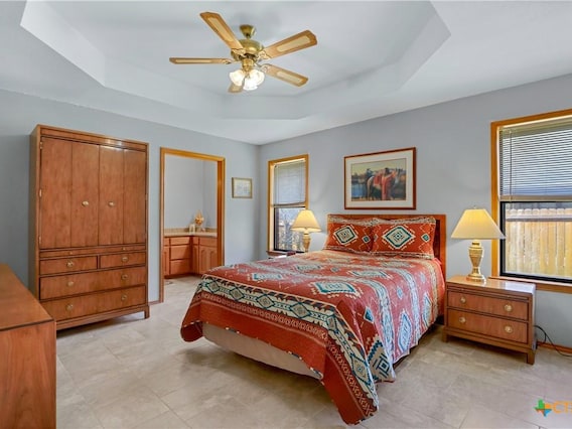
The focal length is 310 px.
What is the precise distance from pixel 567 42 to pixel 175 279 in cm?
585

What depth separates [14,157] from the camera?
3.16 metres

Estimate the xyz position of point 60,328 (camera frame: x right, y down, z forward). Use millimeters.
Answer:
(-2074, 1056, 2969)

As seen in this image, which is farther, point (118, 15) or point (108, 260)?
point (108, 260)

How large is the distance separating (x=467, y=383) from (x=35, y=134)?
4.08 m

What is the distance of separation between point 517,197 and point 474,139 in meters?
0.71

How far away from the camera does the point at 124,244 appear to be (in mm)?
3384

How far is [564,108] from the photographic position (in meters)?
2.63

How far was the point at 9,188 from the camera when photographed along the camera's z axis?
3130mm

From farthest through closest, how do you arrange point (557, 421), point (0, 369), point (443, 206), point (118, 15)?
point (443, 206) → point (118, 15) → point (557, 421) → point (0, 369)

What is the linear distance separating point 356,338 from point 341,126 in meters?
3.23

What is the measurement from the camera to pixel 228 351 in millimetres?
2672

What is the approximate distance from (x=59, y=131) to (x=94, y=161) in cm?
37

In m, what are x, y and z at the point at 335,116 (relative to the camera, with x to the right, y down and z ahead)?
(0.62, -1.21, 3.83)

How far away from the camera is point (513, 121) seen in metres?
2.90

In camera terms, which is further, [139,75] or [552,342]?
[139,75]

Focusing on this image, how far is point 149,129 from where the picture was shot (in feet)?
13.4

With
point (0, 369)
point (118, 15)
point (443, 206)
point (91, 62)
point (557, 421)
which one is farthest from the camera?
point (443, 206)

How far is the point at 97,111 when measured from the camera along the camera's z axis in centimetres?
366

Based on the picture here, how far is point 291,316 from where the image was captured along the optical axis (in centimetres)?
196

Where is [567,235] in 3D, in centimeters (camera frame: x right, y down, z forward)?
(250, 18, 267)

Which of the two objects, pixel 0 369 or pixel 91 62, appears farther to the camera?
pixel 91 62

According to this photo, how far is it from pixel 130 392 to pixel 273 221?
350 cm
